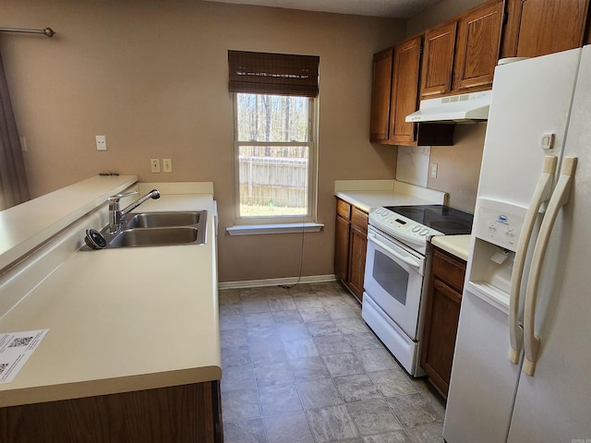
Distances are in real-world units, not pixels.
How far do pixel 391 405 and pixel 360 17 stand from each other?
10.1ft

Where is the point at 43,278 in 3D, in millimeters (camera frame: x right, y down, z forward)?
(-918, 207, 1315)

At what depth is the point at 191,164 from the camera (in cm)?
314

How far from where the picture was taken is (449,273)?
72.5 inches

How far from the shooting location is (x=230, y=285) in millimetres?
3463

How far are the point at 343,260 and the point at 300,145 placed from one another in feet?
3.79

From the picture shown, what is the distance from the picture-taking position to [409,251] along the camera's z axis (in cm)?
216

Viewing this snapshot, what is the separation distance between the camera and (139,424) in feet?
2.82

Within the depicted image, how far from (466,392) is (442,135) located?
1.80 m

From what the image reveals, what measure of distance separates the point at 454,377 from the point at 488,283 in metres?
0.51

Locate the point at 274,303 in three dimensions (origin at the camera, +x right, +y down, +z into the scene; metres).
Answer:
(-0.18, 0.72, 3.19)

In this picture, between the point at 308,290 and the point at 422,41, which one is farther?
the point at 308,290

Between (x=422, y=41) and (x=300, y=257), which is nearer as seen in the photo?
(x=422, y=41)

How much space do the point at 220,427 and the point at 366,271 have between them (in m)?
1.95

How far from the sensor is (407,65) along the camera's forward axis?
274 centimetres

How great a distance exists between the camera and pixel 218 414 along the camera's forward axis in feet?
3.42

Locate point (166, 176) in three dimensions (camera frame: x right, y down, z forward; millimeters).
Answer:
(-1110, -386, 3105)

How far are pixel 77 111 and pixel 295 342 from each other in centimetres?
246

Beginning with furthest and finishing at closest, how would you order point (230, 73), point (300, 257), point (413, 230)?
point (300, 257) → point (230, 73) → point (413, 230)

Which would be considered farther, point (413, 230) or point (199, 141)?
point (199, 141)

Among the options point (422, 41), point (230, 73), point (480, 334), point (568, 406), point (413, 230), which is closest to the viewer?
point (568, 406)

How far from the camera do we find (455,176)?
2703 millimetres

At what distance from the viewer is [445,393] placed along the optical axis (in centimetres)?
193
